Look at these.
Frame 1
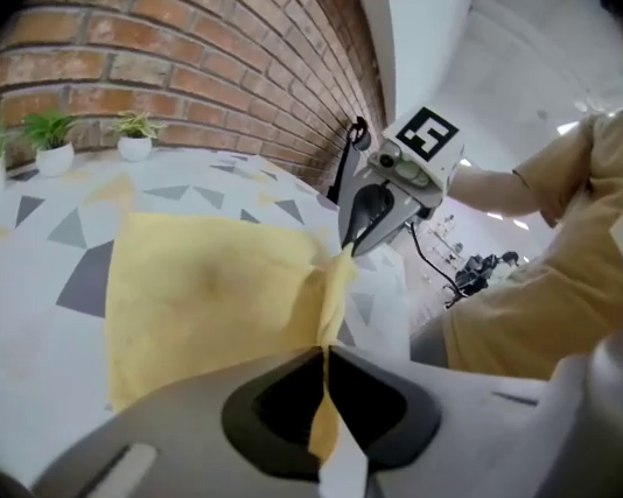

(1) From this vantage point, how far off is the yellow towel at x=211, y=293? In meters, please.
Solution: 0.139
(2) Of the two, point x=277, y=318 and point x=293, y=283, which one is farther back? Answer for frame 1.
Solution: point x=293, y=283
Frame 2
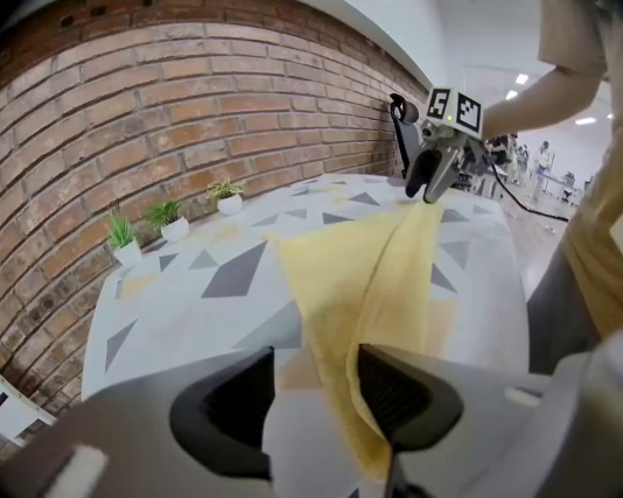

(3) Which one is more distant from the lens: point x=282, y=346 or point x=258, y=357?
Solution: point x=282, y=346
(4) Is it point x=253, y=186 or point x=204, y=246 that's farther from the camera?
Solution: point x=253, y=186
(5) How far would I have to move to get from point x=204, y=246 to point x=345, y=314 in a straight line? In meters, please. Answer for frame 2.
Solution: 0.276
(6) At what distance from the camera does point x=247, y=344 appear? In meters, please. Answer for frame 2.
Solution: 0.126
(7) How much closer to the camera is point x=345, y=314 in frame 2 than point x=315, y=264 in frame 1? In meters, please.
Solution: 0.106
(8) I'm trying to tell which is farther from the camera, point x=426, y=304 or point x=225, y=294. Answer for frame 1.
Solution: point x=426, y=304
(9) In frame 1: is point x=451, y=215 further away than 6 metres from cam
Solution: Nope
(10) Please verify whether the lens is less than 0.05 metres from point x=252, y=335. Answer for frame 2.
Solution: Nope
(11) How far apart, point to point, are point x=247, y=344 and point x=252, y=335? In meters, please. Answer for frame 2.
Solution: 0.009
